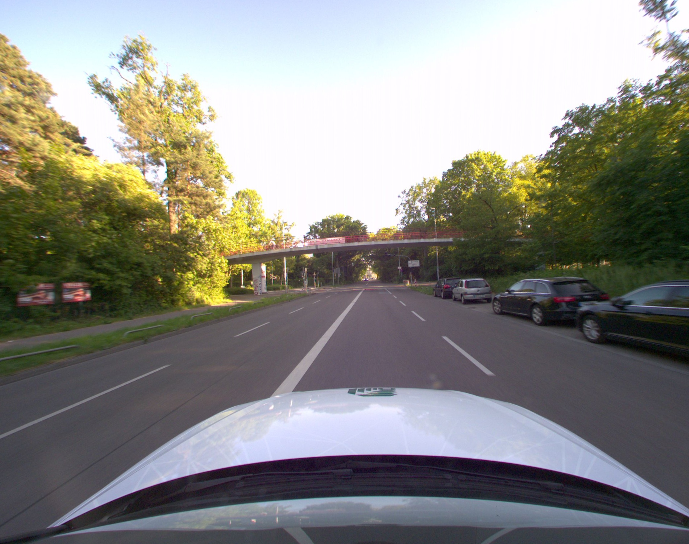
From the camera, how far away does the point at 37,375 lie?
675cm

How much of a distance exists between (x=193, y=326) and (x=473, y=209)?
22550mm

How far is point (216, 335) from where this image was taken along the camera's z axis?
32.5 feet

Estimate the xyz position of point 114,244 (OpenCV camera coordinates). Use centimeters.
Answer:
(-1115, -133, 1537)

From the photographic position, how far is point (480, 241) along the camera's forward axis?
24.4 meters

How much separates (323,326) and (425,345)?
13.6ft

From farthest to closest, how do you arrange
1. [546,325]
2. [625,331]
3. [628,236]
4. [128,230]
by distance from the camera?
1. [128,230]
2. [628,236]
3. [546,325]
4. [625,331]

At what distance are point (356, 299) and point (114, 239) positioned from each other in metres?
14.4

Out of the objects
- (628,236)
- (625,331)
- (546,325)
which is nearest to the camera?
(625,331)

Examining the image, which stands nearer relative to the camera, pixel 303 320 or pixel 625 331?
pixel 625 331

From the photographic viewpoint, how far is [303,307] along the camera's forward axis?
17.7 meters

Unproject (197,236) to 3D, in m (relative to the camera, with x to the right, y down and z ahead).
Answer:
(-10.82, -2.61, 22.93)

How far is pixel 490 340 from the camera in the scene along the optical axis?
6650mm

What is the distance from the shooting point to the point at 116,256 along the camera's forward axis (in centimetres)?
1589

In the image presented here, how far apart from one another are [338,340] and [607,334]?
604 centimetres

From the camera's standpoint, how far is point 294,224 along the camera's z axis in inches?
2851

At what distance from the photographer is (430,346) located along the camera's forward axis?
621cm

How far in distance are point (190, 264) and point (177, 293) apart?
386cm

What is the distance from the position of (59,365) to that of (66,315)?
341 inches

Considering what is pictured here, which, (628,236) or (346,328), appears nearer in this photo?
(346,328)

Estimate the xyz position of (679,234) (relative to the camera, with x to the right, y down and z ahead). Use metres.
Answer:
(13.35, -1.46, 10.61)

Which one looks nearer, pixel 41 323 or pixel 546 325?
pixel 546 325

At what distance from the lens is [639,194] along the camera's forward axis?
36.4ft
